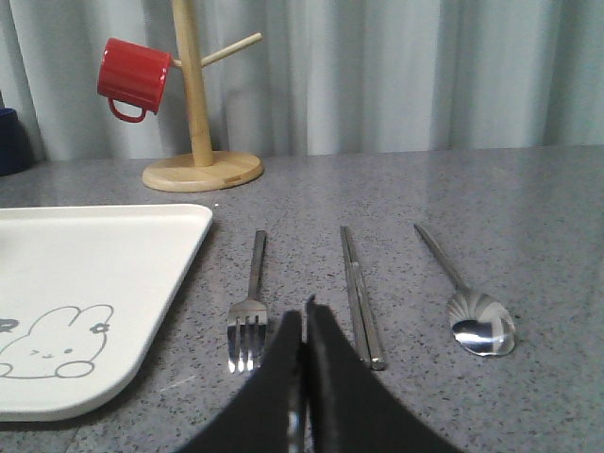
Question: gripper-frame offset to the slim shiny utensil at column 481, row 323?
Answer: It's 4.0 inches to the right, 3.3 inches down and 5.3 inches forward in the gripper's frame.

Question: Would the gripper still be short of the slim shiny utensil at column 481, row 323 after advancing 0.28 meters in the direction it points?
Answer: no

